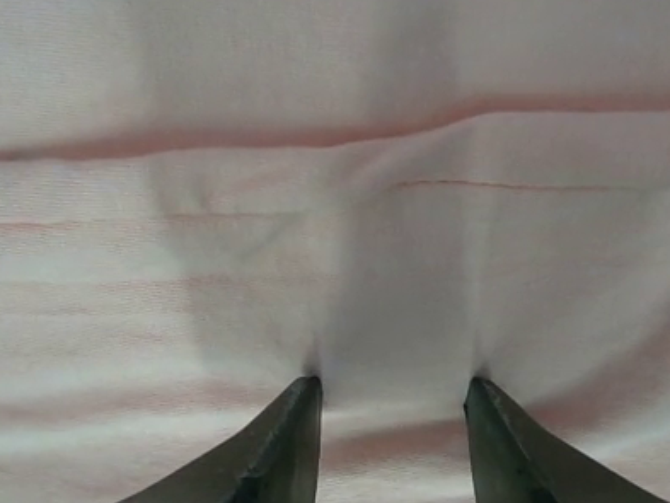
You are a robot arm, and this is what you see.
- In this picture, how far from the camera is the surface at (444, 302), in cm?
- 13.6 centimeters
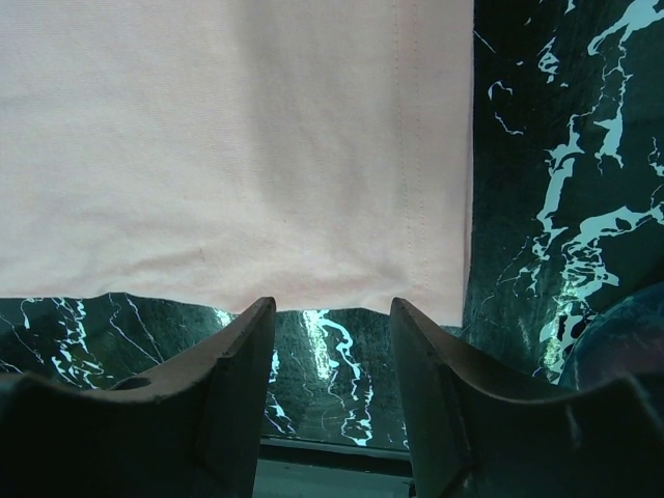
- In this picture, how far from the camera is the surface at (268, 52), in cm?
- 15.0 centimeters
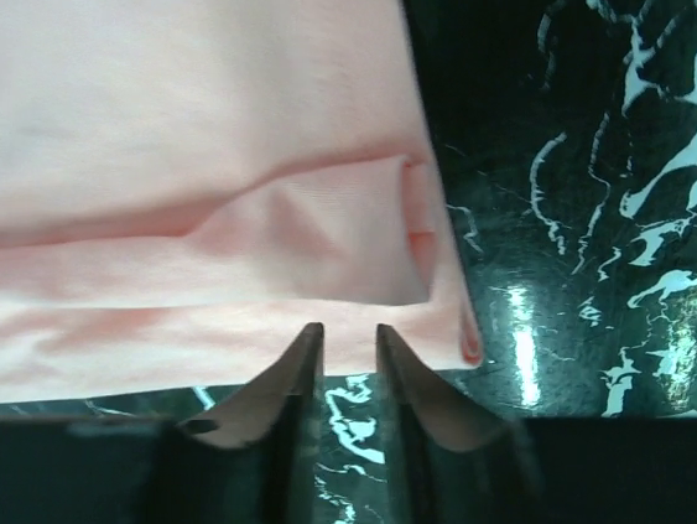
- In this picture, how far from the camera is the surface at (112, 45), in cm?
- 13.1 centimeters
